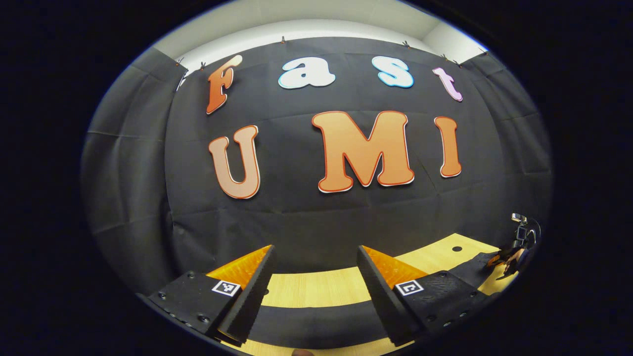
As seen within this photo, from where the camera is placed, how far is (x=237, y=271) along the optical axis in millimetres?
83

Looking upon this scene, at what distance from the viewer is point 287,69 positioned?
0.513m

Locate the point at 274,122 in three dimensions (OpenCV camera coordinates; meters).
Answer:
(-0.156, -0.249, 0.538)

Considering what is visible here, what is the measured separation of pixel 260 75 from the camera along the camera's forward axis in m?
0.526

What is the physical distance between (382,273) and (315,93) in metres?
0.629

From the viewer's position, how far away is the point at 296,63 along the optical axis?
1.660ft

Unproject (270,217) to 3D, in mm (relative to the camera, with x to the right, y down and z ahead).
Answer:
(-172, 156, 570)

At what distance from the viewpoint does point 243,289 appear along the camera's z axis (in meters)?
0.061

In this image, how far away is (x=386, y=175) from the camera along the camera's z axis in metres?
0.539

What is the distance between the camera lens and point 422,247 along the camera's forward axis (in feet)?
1.856

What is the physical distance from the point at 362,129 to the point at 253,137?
1.334 feet

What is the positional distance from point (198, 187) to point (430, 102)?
1117 millimetres

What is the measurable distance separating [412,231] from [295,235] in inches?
19.66

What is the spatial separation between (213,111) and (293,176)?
539mm

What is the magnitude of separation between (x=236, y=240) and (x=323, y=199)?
439 millimetres

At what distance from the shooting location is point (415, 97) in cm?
48.7

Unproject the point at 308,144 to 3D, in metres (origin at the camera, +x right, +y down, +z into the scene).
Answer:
(-0.026, -0.148, 0.534)

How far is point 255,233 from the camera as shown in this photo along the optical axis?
0.581m
